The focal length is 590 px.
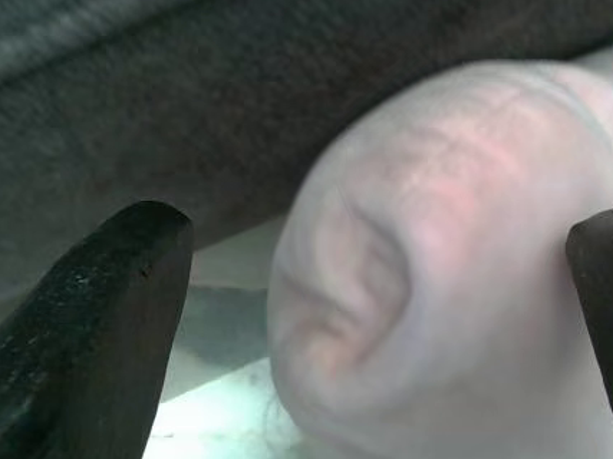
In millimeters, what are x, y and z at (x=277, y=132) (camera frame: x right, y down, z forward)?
(-7, -24, 141)

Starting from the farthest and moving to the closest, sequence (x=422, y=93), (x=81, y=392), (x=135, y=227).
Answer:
1. (x=422, y=93)
2. (x=135, y=227)
3. (x=81, y=392)

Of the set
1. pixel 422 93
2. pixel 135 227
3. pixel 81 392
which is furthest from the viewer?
pixel 422 93

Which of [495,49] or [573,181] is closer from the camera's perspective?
[573,181]

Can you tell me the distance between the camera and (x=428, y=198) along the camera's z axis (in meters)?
0.10

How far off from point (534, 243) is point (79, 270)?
7.3 centimetres

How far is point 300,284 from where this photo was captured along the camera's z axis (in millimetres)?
109

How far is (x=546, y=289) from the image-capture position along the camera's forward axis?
9.8cm

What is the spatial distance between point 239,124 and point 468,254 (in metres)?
0.06

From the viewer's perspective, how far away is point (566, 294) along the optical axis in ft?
0.32

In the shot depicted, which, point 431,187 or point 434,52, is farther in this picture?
point 434,52

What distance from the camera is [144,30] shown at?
9.9 cm

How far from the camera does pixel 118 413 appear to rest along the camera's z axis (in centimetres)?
7.3

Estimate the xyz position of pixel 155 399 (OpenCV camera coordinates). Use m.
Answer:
(-0.023, 0.026, 0.091)

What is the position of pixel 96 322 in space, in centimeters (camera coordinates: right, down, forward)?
(-2.4, 1.0, 6.8)

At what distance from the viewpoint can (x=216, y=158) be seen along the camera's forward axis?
0.473 ft

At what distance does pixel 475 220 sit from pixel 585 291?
21 millimetres

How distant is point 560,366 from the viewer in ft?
0.33

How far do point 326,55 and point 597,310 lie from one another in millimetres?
70

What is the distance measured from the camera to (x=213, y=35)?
10.5cm

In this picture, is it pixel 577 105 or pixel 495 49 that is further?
pixel 495 49

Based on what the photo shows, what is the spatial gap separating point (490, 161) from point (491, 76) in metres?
0.02

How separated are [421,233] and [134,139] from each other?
2.61 inches
